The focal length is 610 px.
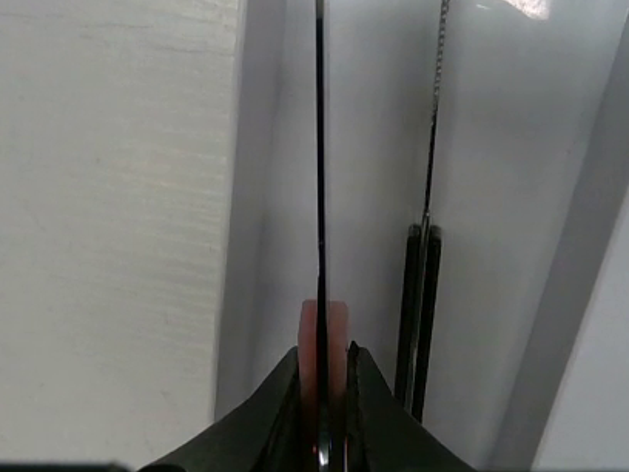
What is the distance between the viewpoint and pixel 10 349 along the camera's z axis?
18.9 cm

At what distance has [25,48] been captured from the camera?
0.159 m

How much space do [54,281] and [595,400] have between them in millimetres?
161

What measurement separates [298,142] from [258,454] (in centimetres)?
9.2

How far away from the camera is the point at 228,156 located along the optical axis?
160 millimetres

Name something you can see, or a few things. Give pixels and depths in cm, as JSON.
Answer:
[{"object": "dark-handled knife", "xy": [417, 315], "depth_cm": 16.0}, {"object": "pink-handled knife", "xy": [319, 145], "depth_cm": 15.5}]

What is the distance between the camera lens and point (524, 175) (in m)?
0.149

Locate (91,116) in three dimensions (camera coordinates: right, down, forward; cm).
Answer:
(-5.7, -3.0, 16.3)

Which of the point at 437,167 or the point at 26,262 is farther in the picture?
the point at 26,262

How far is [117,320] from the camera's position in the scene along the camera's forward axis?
0.594ft

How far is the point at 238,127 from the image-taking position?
0.157 metres

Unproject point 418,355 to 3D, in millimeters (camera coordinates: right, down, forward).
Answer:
(29, 33, 164)

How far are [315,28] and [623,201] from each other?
0.087 m

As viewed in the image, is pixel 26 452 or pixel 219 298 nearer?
pixel 219 298

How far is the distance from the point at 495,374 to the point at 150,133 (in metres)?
0.115

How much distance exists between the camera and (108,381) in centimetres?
18.8

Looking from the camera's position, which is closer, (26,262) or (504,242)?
(504,242)

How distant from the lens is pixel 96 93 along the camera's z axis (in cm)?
16.0
